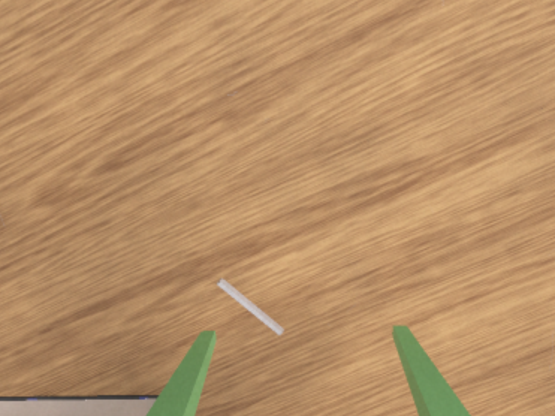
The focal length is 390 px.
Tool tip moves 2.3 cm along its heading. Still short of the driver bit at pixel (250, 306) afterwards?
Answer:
Yes.
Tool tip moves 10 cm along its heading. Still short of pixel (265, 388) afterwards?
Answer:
No.
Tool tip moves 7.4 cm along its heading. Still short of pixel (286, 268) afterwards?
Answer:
No.
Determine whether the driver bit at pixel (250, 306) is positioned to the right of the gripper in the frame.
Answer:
No.
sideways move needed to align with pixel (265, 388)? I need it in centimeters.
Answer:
2 cm left.
